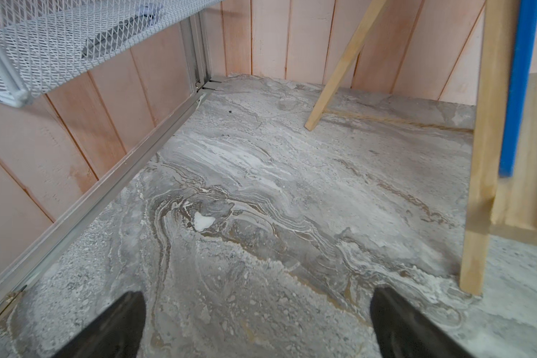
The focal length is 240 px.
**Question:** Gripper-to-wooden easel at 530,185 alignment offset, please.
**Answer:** 6 in right and 1 in up

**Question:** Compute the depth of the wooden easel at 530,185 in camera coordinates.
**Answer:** approx. 5 in

